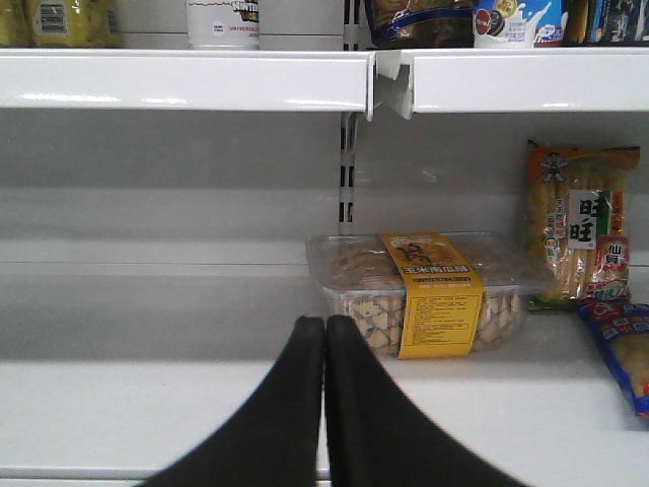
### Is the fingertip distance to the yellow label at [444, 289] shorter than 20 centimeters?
no

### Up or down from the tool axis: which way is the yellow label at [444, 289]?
down

